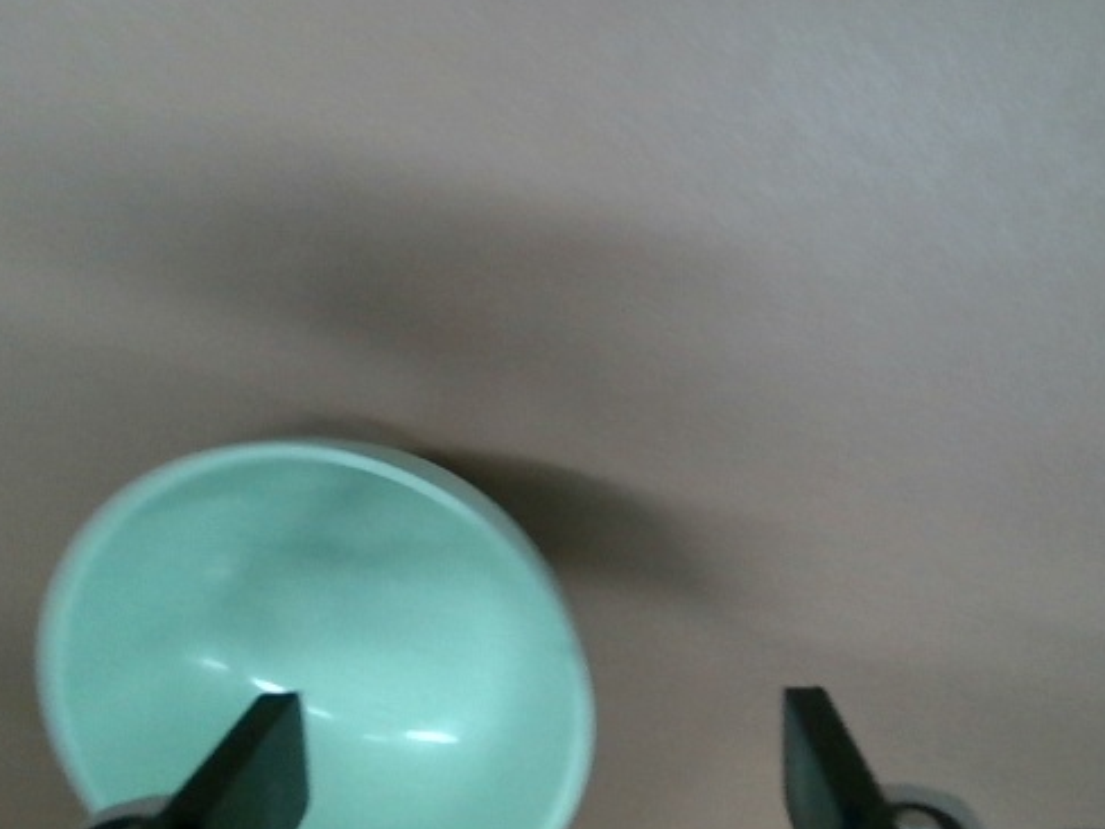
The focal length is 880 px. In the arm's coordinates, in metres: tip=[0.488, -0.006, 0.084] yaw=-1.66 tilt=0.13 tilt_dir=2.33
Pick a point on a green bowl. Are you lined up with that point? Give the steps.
Green bowl: pixel (335, 572)
Where the gripper would land: (589, 533)
Error right in the picture ~ -0.072 m
Error up in the picture ~ -0.010 m
Picture right, in the arm's axes = (cos(yaw), sin(yaw)) = (cos(-1.66), sin(-1.66)) = (-0.089, -0.996)
Picture up, in the arm's axes = (-sin(yaw), cos(yaw)) = (0.996, -0.089)
Move = error right * picture right + error up * picture up = -0.072 * (-0.089, -0.996) + (-0.010) * (0.996, -0.089) = (-0.004, 0.073) m
New position = tip + move = (0.488, -0.006) + (-0.004, 0.073) = (0.484, 0.067) m
Distance to move = sqrt((-0.004)**2 + 0.073**2) = 0.073 m
Lined up (within 0.02 m)? 0.073 >= 0.02, so no
